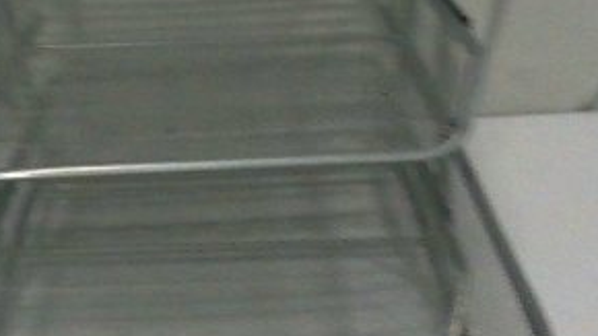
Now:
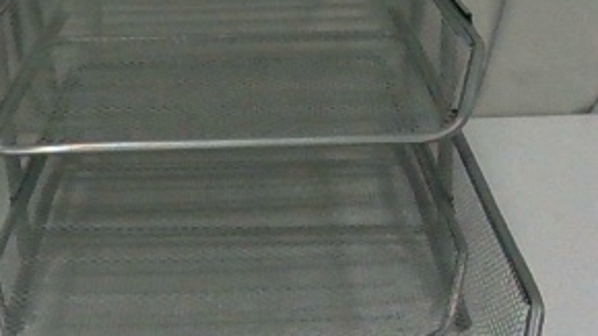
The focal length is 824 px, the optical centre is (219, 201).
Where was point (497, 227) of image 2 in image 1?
[504, 253]
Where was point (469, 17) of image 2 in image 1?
[465, 19]
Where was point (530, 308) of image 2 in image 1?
out of view
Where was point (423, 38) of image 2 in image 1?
[418, 40]
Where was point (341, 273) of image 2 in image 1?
[335, 289]
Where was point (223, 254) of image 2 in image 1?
[211, 271]
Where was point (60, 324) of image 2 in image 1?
out of view
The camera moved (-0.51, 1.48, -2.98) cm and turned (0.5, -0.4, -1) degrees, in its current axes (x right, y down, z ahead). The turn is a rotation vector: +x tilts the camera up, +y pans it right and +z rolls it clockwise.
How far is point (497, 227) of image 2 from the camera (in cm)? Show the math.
Same point in image 1: (504, 253)
Lens distortion: small
With the camera's turn undone = (504, 253) rotated by (-0.5, 0.4, 1) degrees = (510, 265)
Disparity in y = 265 - 227 = 38 px
Pixels from centre = 265 - 201 = 64 px
Depth = (focal length * move down - pixels from centre * move ahead) / disparity = (824 * 1.48 - 64 * (-2.98)) / 38 = (1219.52 - (-190.72)) / 38 = 1410.24 / 38 = 37.1 cm
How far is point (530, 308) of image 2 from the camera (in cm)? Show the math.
Same point in image 1: out of view, so can't triangulate
Estimated depth: about 32.1 cm
